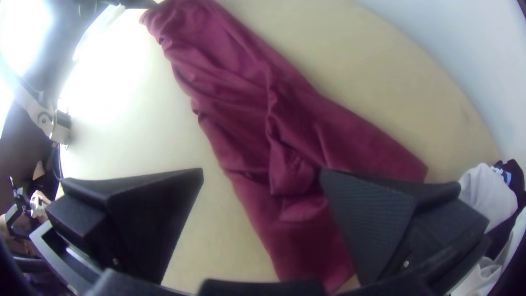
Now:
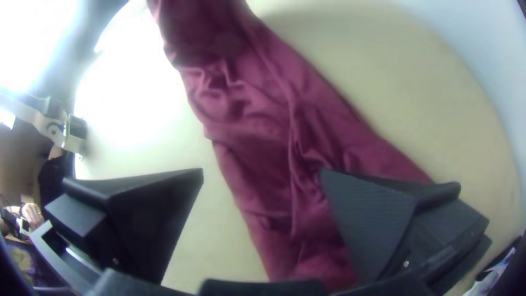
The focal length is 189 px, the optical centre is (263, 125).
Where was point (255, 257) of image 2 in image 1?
hidden
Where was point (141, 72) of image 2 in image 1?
[116, 64]
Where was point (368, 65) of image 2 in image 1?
[275, 25]
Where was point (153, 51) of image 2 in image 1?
[125, 47]
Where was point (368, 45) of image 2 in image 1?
[277, 14]
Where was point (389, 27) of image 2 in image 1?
out of view
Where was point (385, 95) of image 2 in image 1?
[288, 41]
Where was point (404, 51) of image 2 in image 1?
[308, 12]
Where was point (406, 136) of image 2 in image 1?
[307, 64]
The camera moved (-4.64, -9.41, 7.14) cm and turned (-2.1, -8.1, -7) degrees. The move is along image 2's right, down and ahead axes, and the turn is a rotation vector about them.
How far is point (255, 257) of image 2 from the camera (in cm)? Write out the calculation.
Same point in image 1: hidden, so can't triangulate
Estimated depth ≈ 15.5 cm
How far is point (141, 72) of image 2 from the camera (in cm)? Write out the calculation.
Same point in image 1: (116, 64)
Lens distortion: too large to triangulate
Estimated depth ≈ 28.6 cm
